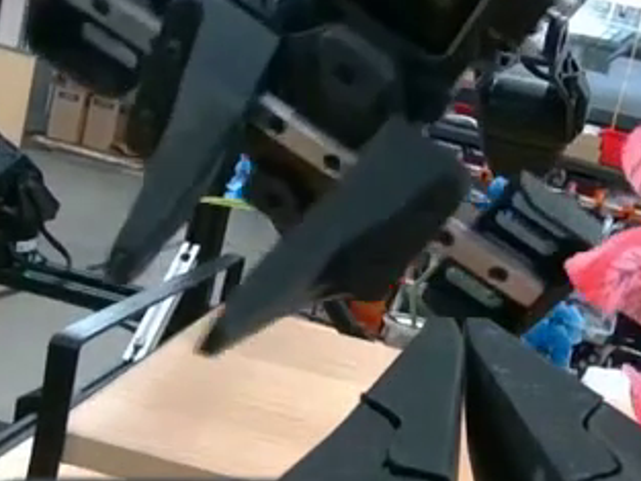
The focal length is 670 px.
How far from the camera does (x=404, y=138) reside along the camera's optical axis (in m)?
0.183

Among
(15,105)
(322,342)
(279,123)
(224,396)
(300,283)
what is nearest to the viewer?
(300,283)

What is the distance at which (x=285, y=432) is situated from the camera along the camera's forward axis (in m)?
0.277

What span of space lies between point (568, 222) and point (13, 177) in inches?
29.52

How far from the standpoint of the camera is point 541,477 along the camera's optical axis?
0.210 ft

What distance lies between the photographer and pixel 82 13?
0.206 m

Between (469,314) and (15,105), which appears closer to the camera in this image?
(469,314)

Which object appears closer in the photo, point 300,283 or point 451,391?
point 451,391

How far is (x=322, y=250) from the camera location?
0.165 metres

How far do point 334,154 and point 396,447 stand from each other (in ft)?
0.478

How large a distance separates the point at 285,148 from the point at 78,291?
2.166 ft

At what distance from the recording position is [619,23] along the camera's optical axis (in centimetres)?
418.2

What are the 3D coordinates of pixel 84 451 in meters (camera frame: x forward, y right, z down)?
(0.245, -0.082, 0.074)

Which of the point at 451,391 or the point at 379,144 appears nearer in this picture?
the point at 451,391

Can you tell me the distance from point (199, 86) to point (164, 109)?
1.9cm

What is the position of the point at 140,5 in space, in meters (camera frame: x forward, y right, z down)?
(0.204, -0.053, -0.070)

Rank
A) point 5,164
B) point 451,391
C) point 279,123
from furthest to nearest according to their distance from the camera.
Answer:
point 5,164 > point 279,123 > point 451,391

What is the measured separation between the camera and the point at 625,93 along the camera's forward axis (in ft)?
14.150

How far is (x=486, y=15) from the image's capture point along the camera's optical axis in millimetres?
184

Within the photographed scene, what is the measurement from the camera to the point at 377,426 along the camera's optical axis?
6.9 cm

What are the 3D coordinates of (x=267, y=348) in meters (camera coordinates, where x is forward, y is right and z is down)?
(0.378, -0.028, 0.060)

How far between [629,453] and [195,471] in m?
0.199

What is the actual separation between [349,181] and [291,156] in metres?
0.038
